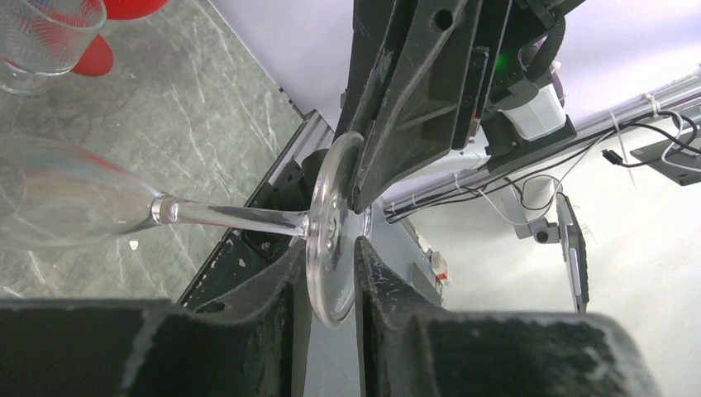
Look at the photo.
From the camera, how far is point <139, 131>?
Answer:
415mm
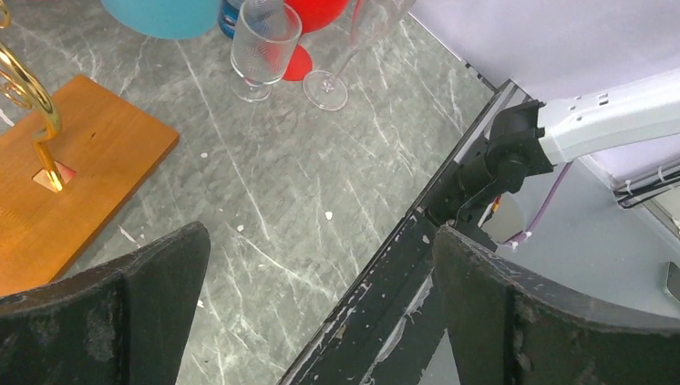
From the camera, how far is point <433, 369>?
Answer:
439mm
